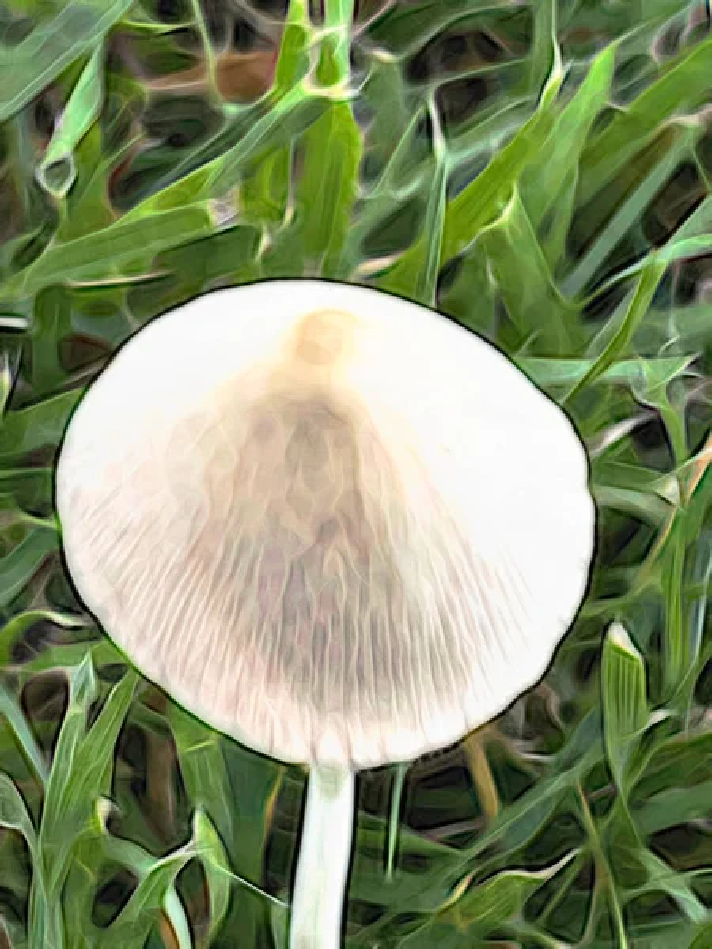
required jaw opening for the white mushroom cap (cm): 3
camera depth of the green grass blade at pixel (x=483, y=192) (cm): 12
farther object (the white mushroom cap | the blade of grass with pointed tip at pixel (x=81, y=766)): blade of grass with pointed tip
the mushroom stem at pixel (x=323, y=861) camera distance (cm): 10
